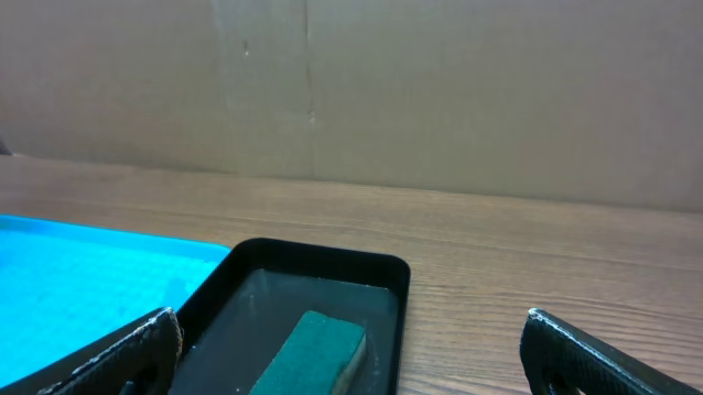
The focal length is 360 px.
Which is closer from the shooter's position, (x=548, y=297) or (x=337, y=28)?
(x=548, y=297)

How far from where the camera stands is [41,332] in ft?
1.041

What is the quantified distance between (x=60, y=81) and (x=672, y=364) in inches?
38.60

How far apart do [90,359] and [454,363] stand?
292 millimetres

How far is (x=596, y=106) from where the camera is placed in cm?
52.2

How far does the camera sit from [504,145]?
0.573m

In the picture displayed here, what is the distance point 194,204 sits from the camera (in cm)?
56.3

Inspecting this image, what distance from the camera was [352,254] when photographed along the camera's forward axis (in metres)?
0.375

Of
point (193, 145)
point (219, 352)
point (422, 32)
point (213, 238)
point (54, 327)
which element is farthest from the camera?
point (193, 145)

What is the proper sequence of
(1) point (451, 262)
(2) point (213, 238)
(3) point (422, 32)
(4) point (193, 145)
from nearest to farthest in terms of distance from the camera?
(1) point (451, 262) → (2) point (213, 238) → (3) point (422, 32) → (4) point (193, 145)

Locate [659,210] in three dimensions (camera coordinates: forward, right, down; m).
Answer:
(0.562, 0.485, 0.021)

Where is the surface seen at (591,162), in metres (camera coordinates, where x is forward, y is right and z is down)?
(0.562, 0.378, -0.056)

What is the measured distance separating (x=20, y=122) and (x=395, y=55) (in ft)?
2.614

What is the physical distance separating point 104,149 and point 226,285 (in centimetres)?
56.9

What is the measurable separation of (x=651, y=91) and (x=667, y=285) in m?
0.277

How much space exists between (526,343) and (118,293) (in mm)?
401

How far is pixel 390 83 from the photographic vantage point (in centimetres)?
55.8

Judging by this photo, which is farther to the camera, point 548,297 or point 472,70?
point 472,70

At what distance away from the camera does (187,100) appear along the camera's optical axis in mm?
635

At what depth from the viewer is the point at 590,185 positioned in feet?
1.904

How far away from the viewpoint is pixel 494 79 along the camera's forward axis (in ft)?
1.737

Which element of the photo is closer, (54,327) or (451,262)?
(54,327)

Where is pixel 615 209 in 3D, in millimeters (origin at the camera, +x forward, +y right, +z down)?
(562, 416, 19)
